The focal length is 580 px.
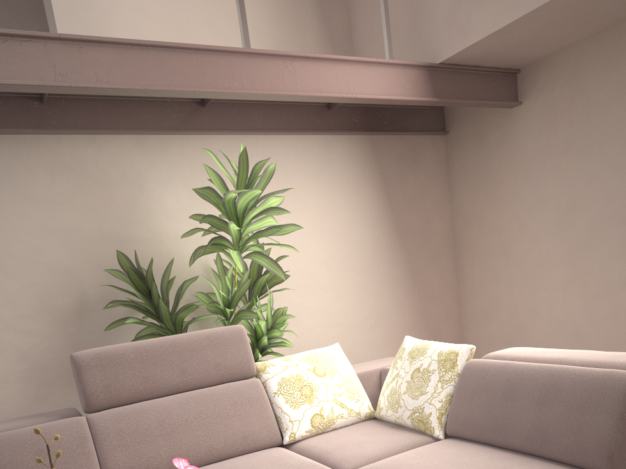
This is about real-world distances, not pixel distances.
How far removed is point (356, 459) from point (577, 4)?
8.03 feet

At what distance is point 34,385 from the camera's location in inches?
121

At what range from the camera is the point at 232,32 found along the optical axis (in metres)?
4.04

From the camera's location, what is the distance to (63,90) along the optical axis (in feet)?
8.95

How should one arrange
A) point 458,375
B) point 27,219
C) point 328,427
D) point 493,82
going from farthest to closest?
point 493,82, point 27,219, point 328,427, point 458,375

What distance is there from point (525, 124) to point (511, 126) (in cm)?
11

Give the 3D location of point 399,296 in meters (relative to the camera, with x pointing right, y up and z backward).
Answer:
(0.64, -0.45, -4.33)

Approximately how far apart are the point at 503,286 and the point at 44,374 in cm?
307

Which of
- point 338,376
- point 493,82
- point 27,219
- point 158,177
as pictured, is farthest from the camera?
point 493,82

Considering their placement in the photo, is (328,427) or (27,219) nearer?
(328,427)

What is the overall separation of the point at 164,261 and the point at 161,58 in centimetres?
111

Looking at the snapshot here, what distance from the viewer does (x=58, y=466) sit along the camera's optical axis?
2.11 metres

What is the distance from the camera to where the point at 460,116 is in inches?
179

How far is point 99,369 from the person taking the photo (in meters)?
2.39

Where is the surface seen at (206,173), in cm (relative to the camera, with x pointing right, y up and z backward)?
(-64, 34, -373)

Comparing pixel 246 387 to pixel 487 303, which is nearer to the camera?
pixel 246 387

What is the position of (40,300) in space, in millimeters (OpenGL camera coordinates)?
(-1462, -354, -3167)

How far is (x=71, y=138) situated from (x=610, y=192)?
9.92 feet

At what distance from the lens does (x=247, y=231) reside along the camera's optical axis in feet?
10.4

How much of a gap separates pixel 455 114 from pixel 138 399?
10.5ft

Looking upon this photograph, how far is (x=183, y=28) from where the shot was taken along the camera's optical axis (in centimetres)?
389

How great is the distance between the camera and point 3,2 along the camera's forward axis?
507cm

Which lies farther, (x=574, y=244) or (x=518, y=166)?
(x=518, y=166)
